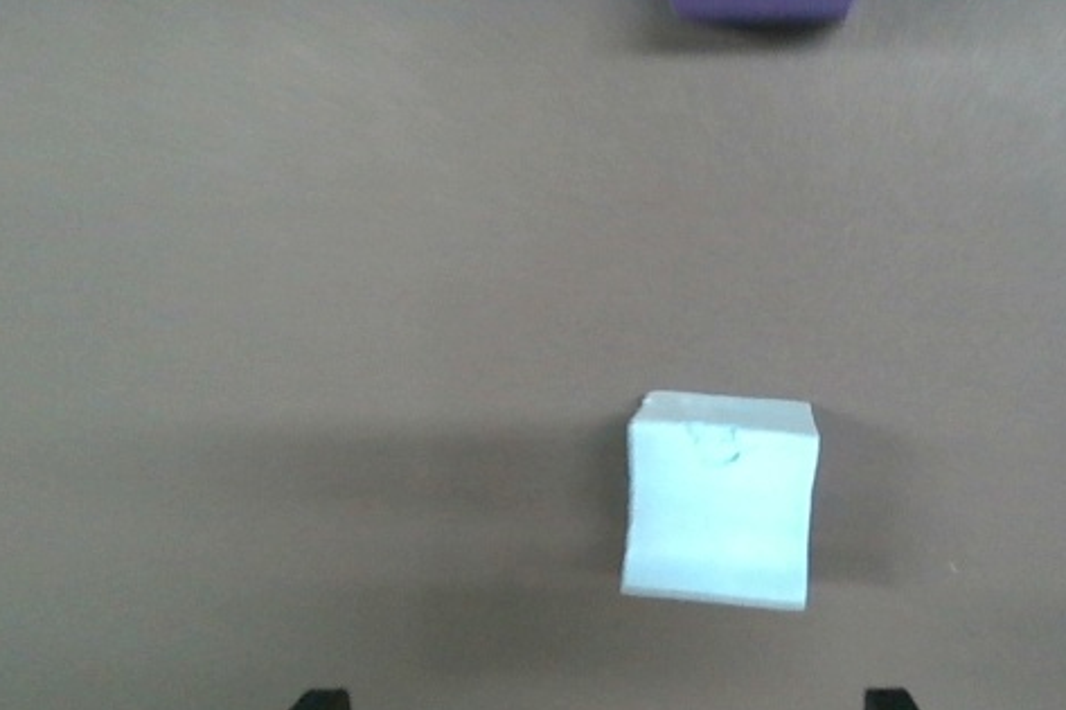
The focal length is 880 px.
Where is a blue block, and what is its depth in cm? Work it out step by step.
Location: (724, 465)
Opposite edges: (631, 492), (811, 507)
Apparent span = √((811 − 631)² + (507 − 492)²) = 181 px
True span ≈ 5.6 cm
Distance from the camera = focal length × true span / apparent span = 880 × 5.6 / 181 = 27.2 cm
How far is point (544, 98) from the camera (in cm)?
32.3
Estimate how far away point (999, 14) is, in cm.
30.1
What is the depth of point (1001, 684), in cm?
34.7
